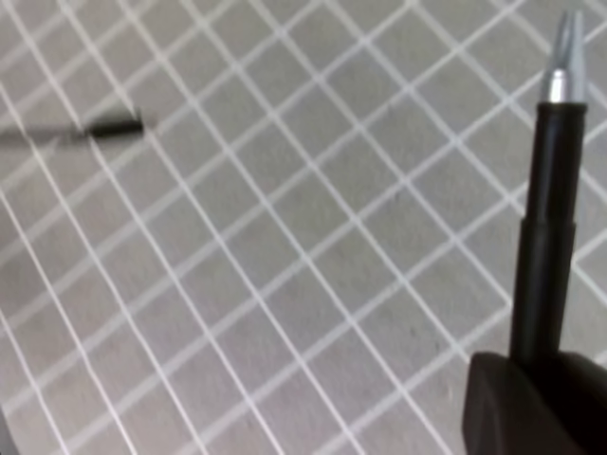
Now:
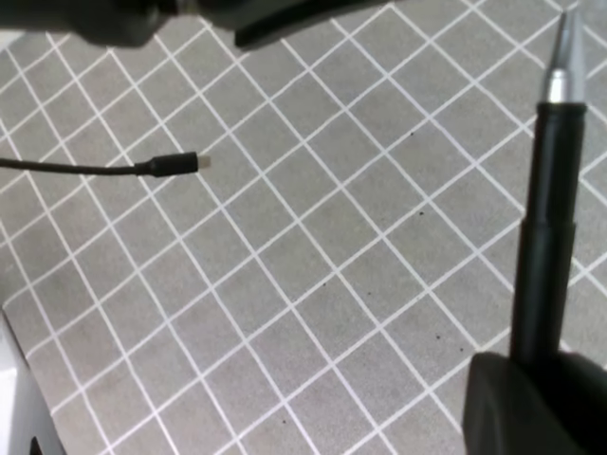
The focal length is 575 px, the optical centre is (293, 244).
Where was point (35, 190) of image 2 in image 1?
out of view
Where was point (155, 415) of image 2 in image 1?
[113, 416]
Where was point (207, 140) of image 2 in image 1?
[167, 110]
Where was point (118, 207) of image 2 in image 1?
[71, 183]
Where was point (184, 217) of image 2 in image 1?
[144, 197]
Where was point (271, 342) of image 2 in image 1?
[236, 336]
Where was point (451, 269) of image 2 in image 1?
[429, 258]
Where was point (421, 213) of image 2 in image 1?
[397, 196]
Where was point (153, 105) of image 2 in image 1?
[109, 70]
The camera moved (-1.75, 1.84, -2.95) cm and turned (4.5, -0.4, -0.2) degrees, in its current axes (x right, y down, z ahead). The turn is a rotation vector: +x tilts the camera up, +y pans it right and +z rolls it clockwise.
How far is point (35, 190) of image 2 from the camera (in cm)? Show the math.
Same point in image 1: out of view, so can't triangulate
Depth: about 44.0 cm
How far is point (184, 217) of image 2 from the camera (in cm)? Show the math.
Same point in image 1: (144, 197)
Lens distortion: small
Corrected for the turn = (144, 197) rotated by (-4.5, 0.4, 0.2) degrees = (149, 242)
Parallax in x = 149 - 184 = -35 px
Pixels from centre = 149 - 293 = -144 px
Depth = (focal length * move right - pixels from centre * move ahead) / parallax = (575 * (-1.75) - (-144) * (-2.95)) / (-35) = (-1006.25 - 424.8) / (-35) = -1431.05 / (-35) = 40.9 cm
